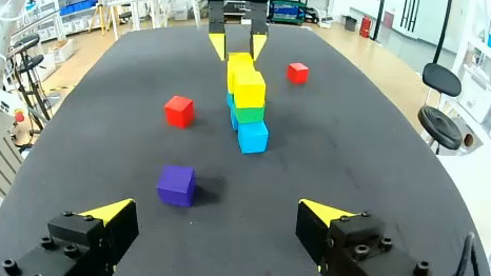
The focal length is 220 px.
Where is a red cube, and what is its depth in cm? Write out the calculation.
Location: (178, 111)
Endpoints: (179, 96), (179, 127)
Size in pixels = 127 - 96 = 31 px
True size ≈ 4.4 cm
Depth = focal length · true size / size in pixels = 220 · 4.4 / 31 = 31.2 cm
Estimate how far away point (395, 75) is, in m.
2.315
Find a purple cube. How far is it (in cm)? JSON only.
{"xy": [177, 183], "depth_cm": 20.0}
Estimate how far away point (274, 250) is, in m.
0.177
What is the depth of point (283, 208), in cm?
21.3
